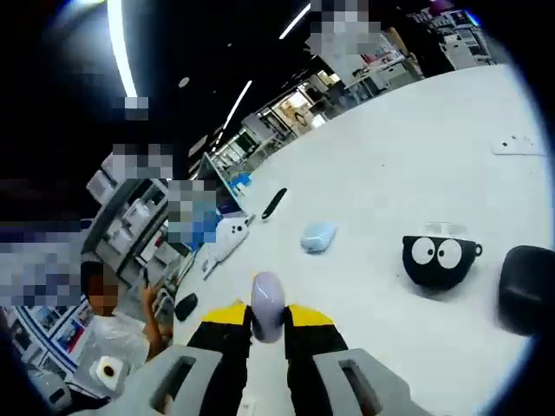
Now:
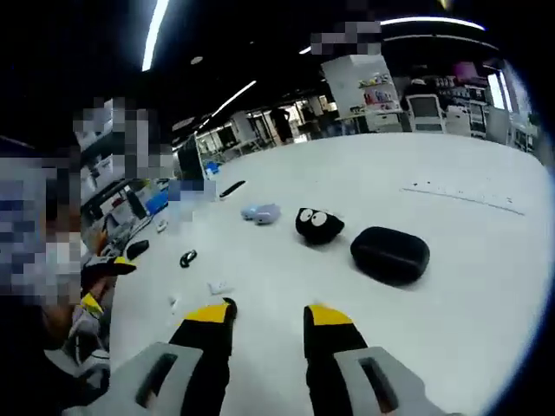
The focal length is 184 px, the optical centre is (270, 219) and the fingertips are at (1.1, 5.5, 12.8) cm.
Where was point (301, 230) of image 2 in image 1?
[417, 275]
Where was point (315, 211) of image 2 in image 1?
[437, 241]
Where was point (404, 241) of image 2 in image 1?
out of view
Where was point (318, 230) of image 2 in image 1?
[449, 273]
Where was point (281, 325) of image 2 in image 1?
out of view
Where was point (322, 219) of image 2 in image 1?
[456, 256]
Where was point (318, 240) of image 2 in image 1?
[444, 284]
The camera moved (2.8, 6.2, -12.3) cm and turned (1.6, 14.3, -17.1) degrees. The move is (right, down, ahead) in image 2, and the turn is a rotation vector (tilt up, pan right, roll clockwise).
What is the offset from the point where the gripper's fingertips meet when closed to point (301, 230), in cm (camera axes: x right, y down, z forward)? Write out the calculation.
Match in image 1: (417, 275)
Lens distortion: too large to triangulate
Depth by eye ≈ 25.1 cm
Right of the camera = (x - centre x) · depth / focal length = (301 - 270) · 25.1 / 184 = 4.2 cm
Down from the camera = (y - centre y) · depth / focal length = (230 - 219) · 25.1 / 184 = 1.5 cm
From the fingertips = (right, down, depth) - fingertips = (4.2, 1.5, 25.1) - (1.1, 5.5, 12.8) = (3.1, -4.0, 12.3) cm
If I closed now, would that point be between the fingertips? no
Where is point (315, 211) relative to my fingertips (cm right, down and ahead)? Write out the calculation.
Match in image 1: (437, 241)
Lens distortion: too large to triangulate
Depth by eye ≈ 24.6 cm
Right of the camera = (x - centre x) · depth / focal length = (315 - 270) · 24.6 / 184 = 6.0 cm
Down from the camera = (y - centre y) · depth / focal length = (211 - 219) · 24.6 / 184 = -1.1 cm
From the fingertips = (right, down, depth) - fingertips = (6.0, -1.1, 24.6) - (1.1, 5.5, 12.8) = (4.9, -6.6, 11.8) cm
If I closed now, would that point be between the fingertips? no
